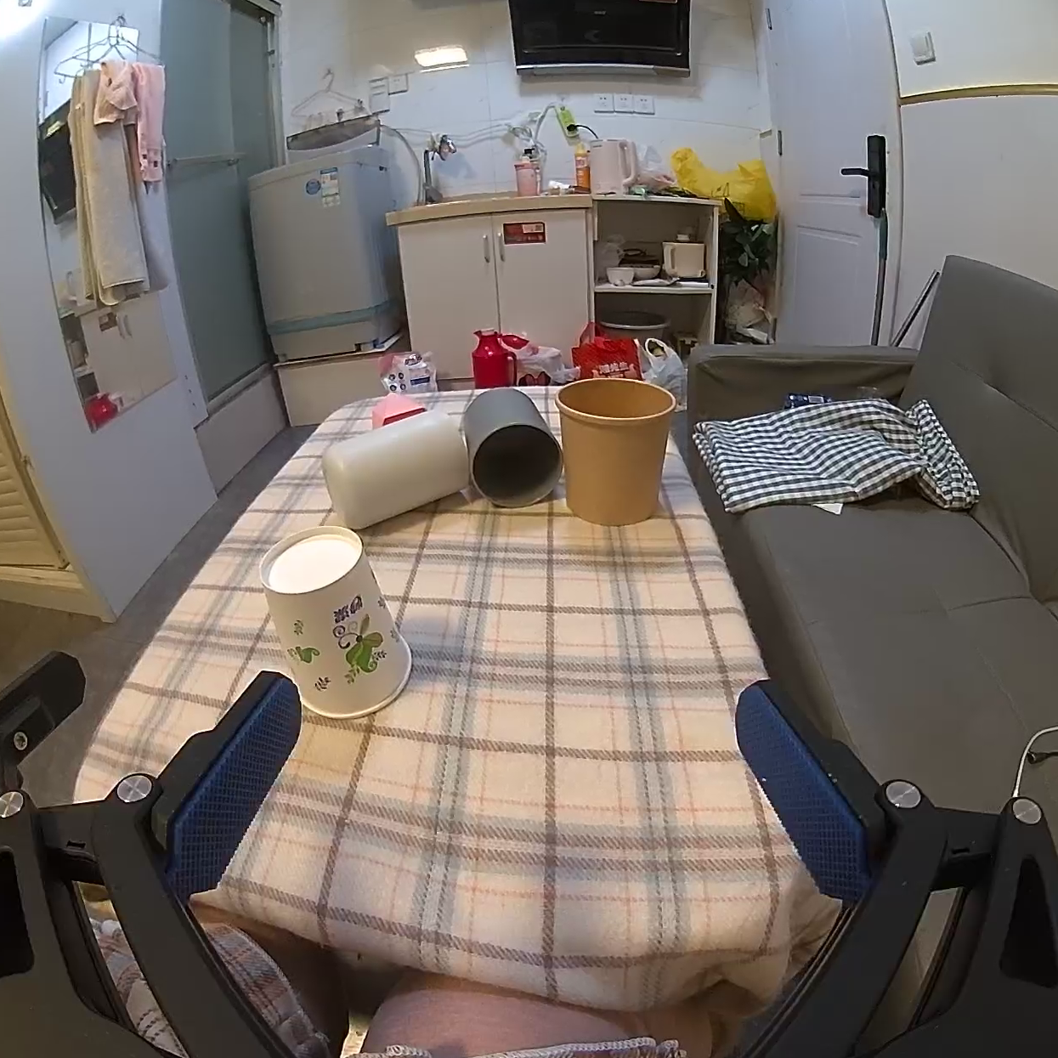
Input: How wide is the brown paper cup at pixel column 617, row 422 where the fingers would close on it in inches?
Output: 2.8 inches
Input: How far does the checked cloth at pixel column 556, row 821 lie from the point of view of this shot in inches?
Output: 7.9 inches
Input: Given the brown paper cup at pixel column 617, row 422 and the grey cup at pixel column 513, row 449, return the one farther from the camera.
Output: the grey cup
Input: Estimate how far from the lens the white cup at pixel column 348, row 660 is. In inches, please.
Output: 9.3 inches
